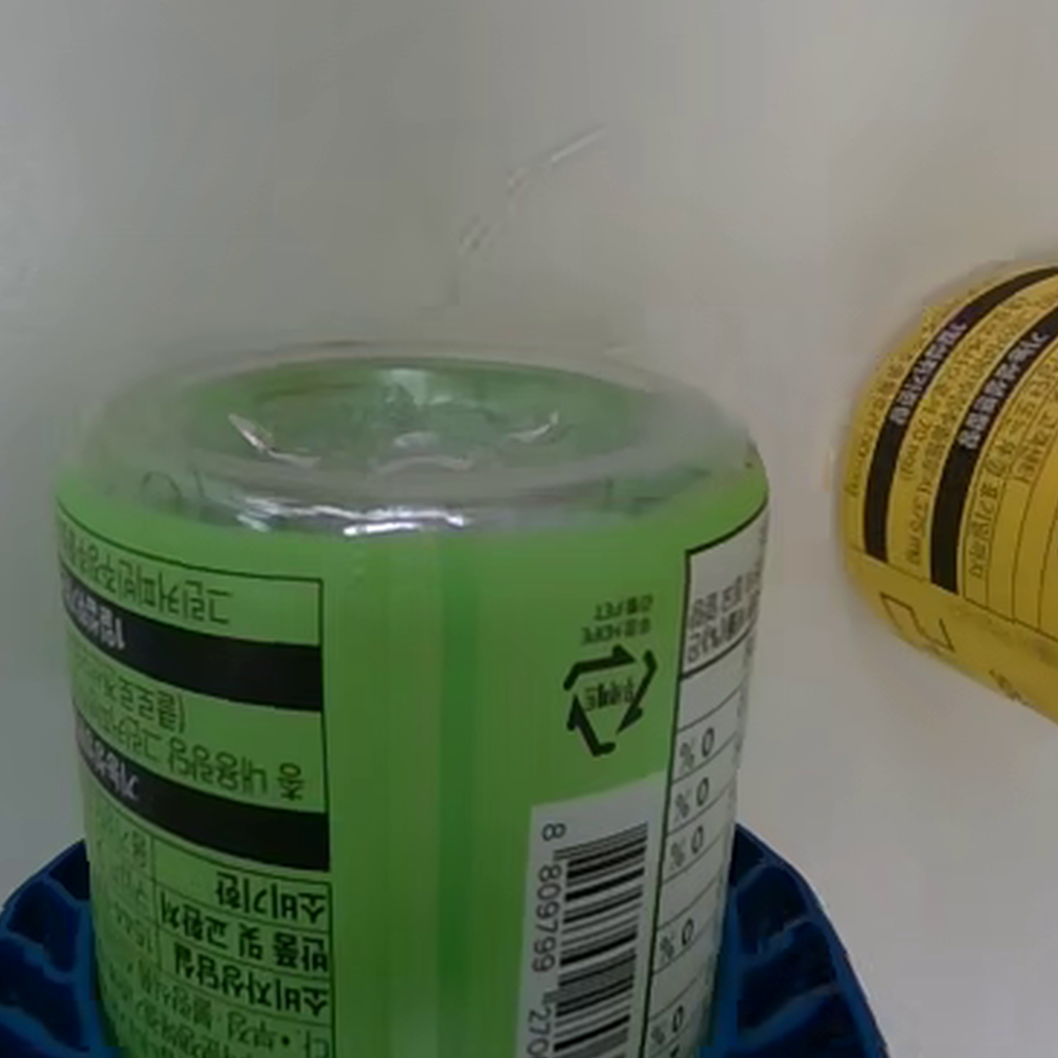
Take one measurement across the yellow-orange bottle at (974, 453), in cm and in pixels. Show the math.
Real span ≈ 5.7 cm
Endpoints: (974, 281), (974, 674)
Span in pixels = 674 - 281 = 393 px
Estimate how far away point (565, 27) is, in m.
0.14
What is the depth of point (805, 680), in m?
0.18
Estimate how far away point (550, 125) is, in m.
0.14
